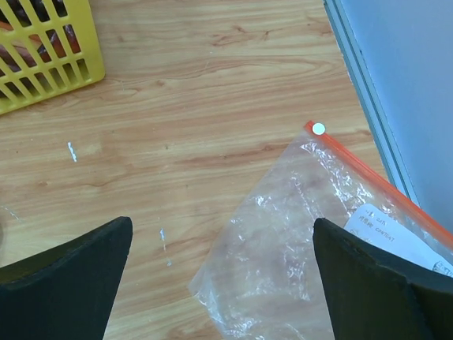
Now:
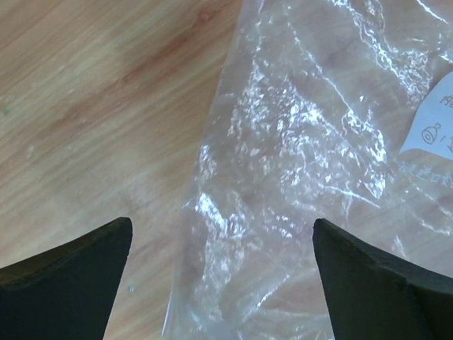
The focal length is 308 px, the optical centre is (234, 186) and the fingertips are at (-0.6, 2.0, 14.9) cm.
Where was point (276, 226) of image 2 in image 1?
[267, 255]
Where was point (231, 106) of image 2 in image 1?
[267, 184]
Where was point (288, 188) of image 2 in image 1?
[281, 234]
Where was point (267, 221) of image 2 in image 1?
[264, 249]
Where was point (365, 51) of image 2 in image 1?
[328, 185]
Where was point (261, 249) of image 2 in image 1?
[254, 268]
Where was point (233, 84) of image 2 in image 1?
[270, 176]
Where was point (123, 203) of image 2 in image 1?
[193, 209]
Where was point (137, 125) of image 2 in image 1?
[221, 176]
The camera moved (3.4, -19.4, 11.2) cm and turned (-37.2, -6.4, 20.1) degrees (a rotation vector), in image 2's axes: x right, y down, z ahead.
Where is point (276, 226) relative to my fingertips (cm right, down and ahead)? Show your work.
In image 1: (267, 255)
Lens distortion: small
Without the rotation = (267, 255) rotated by (37.2, 6.4, -20.1) degrees = (293, 24)
Disparity in y = 24 - 226 = -202 px
Pixels from centre = 24 - 186 = -162 px
Depth = (focal length * move down - pixels from centre * move ahead) / disparity = (308 * (-19.4) - (-162) * 11.2) / (-202) = (-5975.2 - (-1814.4)) / (-202) = -4160.8 / (-202) = 20.6 cm
Right of the camera = (x - centre x) * depth / focal length = (276 - 234) * 20.6 / 308 = 2.8 cm
Down from the camera = (y - centre y) * depth / focal length = (226 - 186) * 20.6 / 308 = 2.7 cm
From the fingertips = (right, down, depth) - fingertips = (2.8, 2.7, 20.6) - (-0.6, 2.0, 14.9) = (3.4, 0.7, 5.7) cm
Would the fingertips close on that exact spot? no
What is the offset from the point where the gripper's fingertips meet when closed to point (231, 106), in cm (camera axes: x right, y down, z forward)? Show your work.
In image 1: (267, 184)
Lens distortion: small
Without the rotation = (267, 184) rotated by (37.2, 6.4, -20.1) degrees = (270, -73)
Disparity in y = -73 - 106 = -179 px
Pixels from centre = -73 - 186 = -259 px
Depth = (focal length * move down - pixels from centre * move ahead) / disparity = (308 * (-19.4) - (-259) * 11.2) / (-179) = (-5975.2 - (-2900.8)) / (-179) = -3074.4 / (-179) = 17.2 cm
Right of the camera = (x - centre x) * depth / focal length = (231 - 234) * 17.2 / 308 = -0.2 cm
Down from the camera = (y - centre y) * depth / focal length = (106 - 186) * 17.2 / 308 = -4.5 cm
From the fingertips = (right, down, depth) - fingertips = (-0.2, -4.5, 17.2) - (-0.6, 2.0, 14.9) = (0.4, -6.5, 2.3) cm
Would the fingertips close on that exact spot? no
